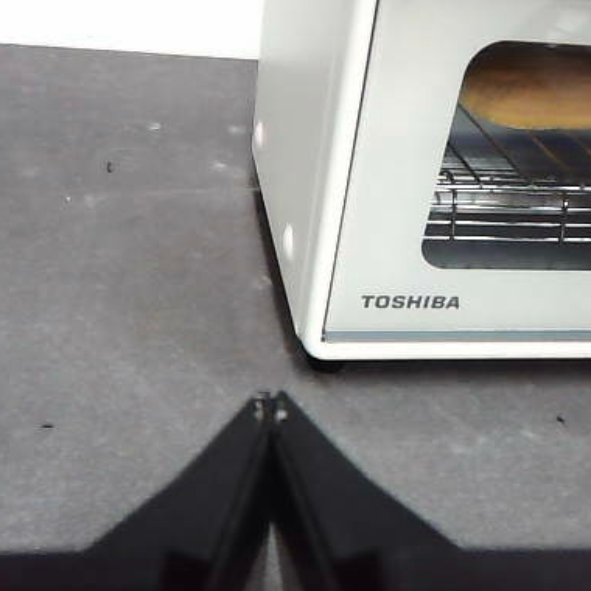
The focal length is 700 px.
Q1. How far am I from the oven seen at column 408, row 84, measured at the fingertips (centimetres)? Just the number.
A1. 14.8

